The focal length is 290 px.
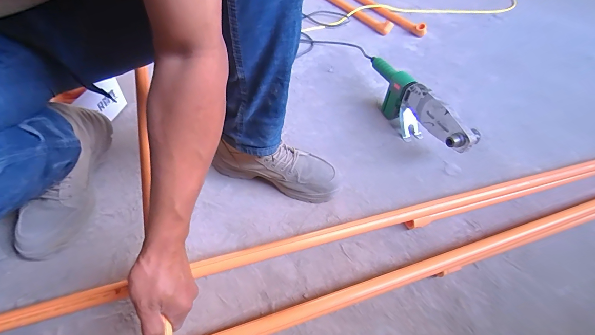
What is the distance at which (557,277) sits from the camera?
55.0 centimetres

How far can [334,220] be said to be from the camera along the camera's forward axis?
59.3cm

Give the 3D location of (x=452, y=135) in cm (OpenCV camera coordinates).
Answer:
(33.4, -6.9, 62.4)

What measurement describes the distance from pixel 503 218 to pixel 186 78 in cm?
68.2

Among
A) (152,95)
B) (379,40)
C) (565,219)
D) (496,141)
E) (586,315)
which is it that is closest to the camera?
(152,95)

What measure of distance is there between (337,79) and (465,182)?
467 mm

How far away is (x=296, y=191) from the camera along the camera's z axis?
1.980ft

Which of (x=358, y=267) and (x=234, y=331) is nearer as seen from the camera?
(x=234, y=331)

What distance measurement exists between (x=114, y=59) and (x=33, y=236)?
32.8 cm

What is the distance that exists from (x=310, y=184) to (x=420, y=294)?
0.279 meters

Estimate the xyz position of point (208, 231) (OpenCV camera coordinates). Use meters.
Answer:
(-0.169, 0.123, 0.551)

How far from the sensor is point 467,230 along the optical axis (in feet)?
1.978

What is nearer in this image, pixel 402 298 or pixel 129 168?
pixel 402 298

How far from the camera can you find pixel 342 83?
0.902 metres

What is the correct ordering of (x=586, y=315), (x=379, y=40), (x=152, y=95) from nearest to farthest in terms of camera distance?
(x=152, y=95)
(x=586, y=315)
(x=379, y=40)

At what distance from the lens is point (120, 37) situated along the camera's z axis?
0.388 m

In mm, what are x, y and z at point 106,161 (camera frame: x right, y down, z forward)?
(-421, -13, 637)

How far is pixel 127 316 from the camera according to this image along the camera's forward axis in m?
0.450

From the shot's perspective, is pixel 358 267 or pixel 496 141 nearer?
pixel 358 267

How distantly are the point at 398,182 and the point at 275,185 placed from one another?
284mm

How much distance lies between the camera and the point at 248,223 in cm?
57.1

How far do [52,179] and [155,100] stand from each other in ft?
0.819

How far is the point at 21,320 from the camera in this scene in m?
0.402
